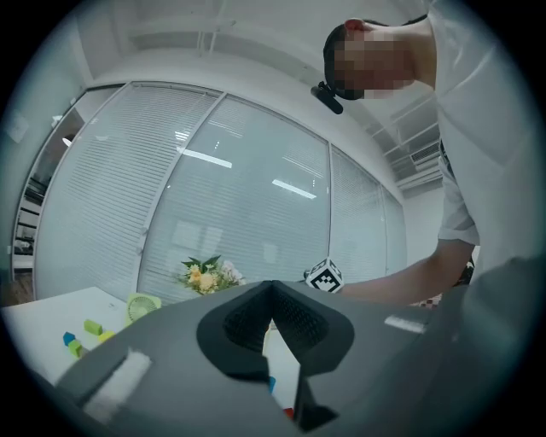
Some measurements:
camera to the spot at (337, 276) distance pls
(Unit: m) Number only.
0.267
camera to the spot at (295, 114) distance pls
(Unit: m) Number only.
1.093
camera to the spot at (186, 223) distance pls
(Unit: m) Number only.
0.565
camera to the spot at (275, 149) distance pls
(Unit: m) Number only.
0.882
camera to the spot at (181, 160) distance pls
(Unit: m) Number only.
0.608
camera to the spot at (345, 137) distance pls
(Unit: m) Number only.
1.401
